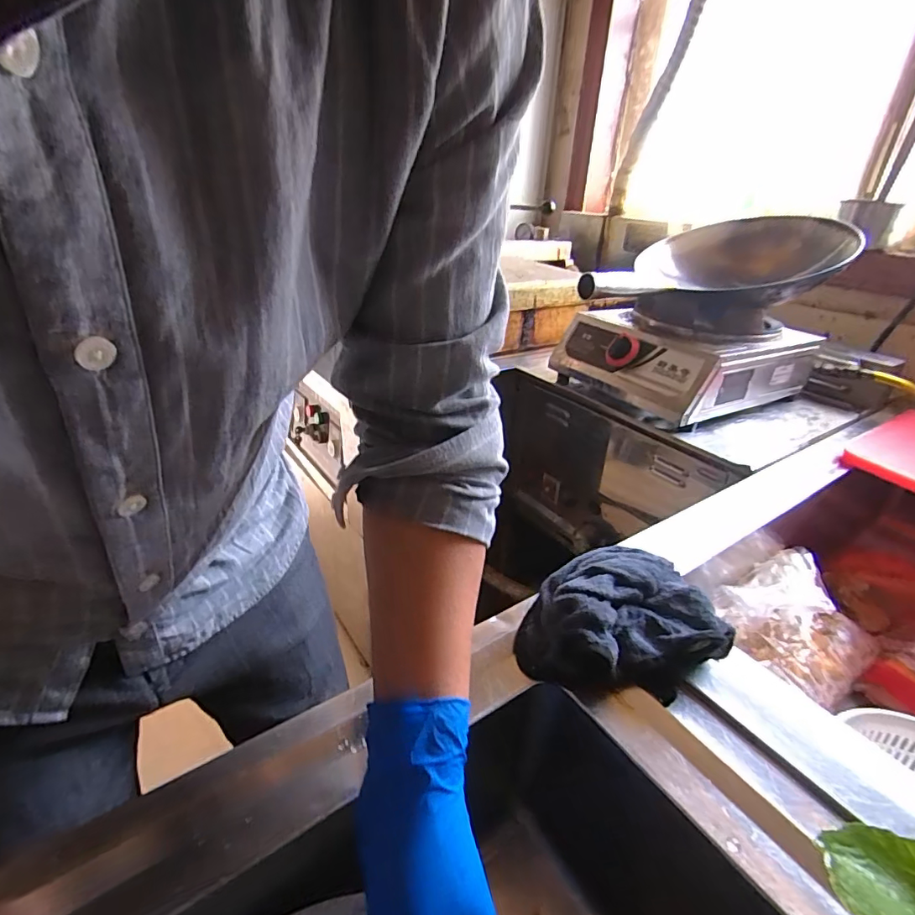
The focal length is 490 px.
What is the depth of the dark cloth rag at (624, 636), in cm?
41.0
